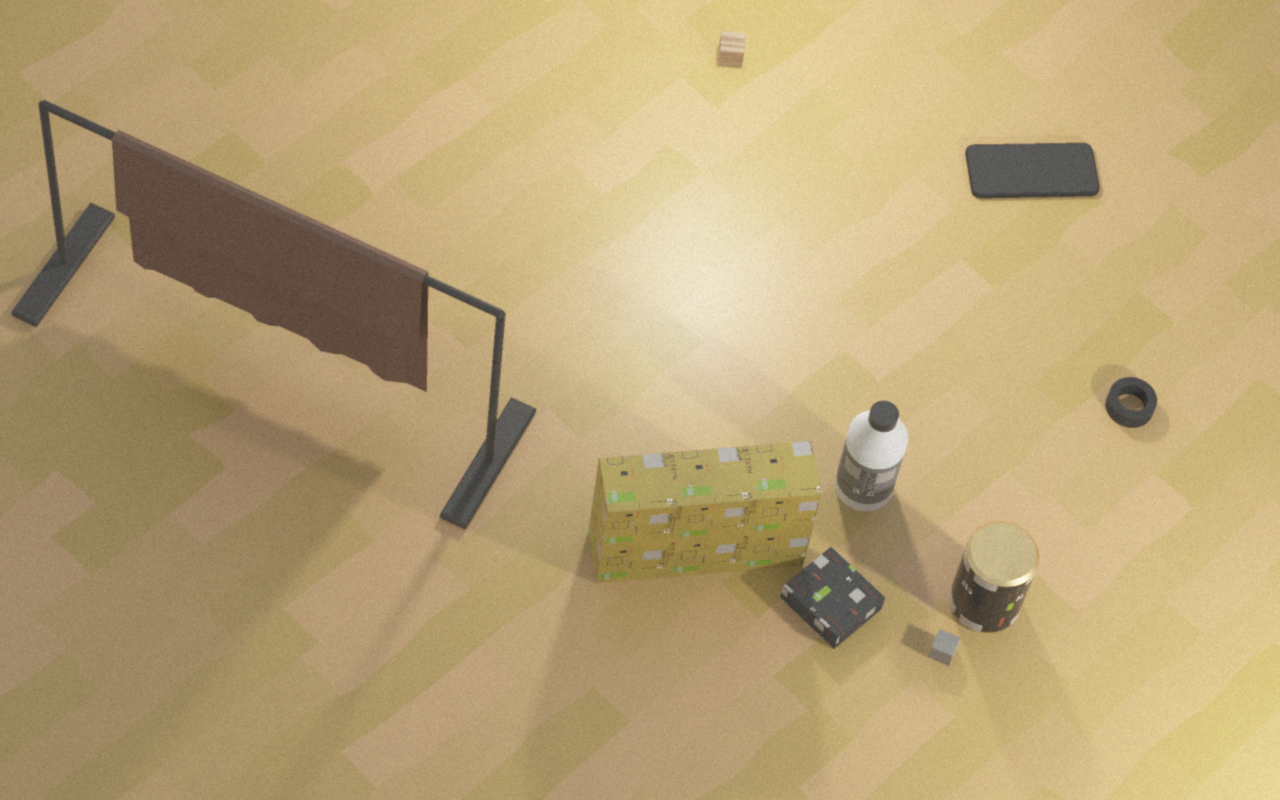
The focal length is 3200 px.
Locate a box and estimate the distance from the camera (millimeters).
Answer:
[832, 597], 3247 millimeters

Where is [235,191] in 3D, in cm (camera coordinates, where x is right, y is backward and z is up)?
(-39.4, -311.7, 20.3)

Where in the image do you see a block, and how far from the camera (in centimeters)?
(731, 49), 359.8 centimeters

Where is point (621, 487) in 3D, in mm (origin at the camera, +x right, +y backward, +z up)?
(-18, -3153, -86)

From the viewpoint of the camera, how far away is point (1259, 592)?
3.322 metres

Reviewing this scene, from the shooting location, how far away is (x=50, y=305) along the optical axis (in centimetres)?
337.5

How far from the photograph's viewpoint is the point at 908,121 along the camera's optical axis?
3600 mm

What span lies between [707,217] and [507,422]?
1.154 ft

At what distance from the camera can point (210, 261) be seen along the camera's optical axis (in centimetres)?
327.4

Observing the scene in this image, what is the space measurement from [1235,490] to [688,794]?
691mm

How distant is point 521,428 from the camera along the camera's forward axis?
131.40 inches

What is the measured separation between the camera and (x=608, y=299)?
344.4 cm

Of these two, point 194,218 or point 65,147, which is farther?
point 65,147

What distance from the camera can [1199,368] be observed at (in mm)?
3460

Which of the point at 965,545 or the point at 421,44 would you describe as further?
the point at 421,44

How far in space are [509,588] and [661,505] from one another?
207 mm

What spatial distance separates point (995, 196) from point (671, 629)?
0.659 m

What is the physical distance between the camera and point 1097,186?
3565 mm
